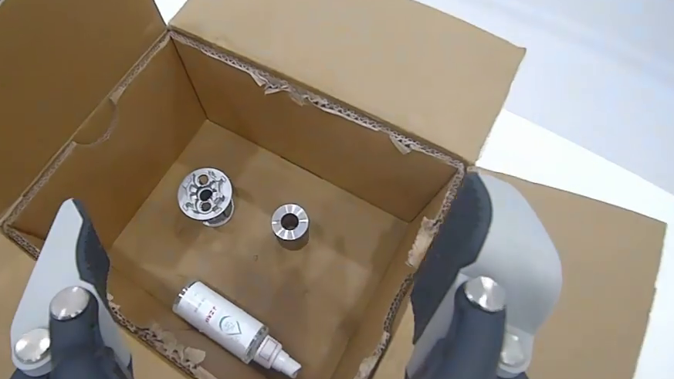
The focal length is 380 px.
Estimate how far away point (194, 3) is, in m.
0.36
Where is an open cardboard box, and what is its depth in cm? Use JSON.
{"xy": [327, 148], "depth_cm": 38.1}
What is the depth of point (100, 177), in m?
0.36
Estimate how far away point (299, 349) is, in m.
0.38
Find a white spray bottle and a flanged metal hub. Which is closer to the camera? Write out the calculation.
White spray bottle: at (231, 329), depth ≈ 35.2 cm
Flanged metal hub: at (204, 196), depth ≈ 39.7 cm
Compare the depths: 35.2 < 39.7
Closer: white spray bottle
